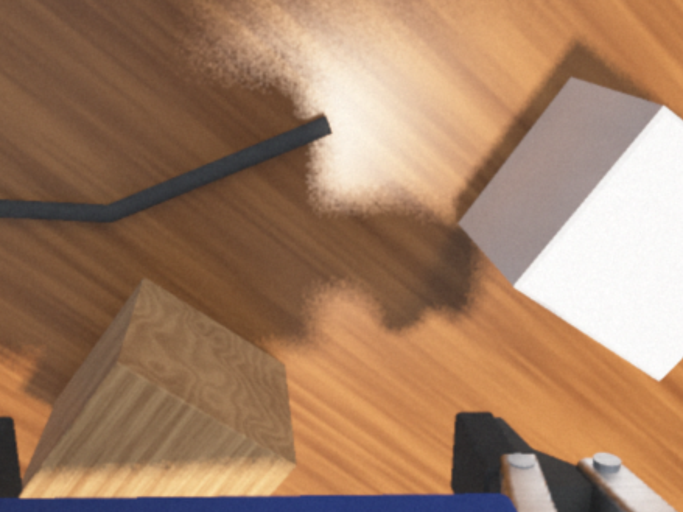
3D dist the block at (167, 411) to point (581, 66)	13 cm.
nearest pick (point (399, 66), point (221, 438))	Point (221, 438).
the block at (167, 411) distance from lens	15 cm.
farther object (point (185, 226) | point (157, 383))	Point (185, 226).
